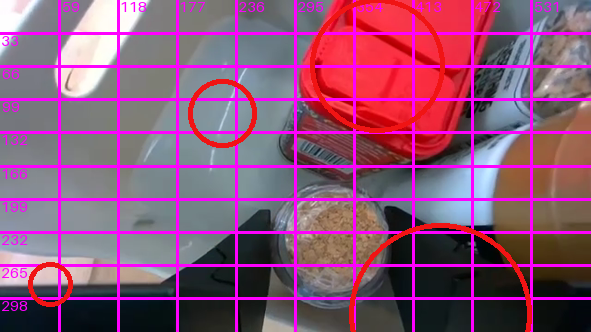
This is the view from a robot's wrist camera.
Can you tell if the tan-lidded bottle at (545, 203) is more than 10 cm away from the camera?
Nope
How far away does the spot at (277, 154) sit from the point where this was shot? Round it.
15 cm
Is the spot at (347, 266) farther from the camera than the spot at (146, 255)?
Nope
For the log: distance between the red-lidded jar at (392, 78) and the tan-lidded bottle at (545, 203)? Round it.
4 cm
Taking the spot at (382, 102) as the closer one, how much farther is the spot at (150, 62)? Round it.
6 cm
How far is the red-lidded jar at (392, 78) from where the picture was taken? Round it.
8 cm
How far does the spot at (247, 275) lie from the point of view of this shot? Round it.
7 cm
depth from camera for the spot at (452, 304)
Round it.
6 cm
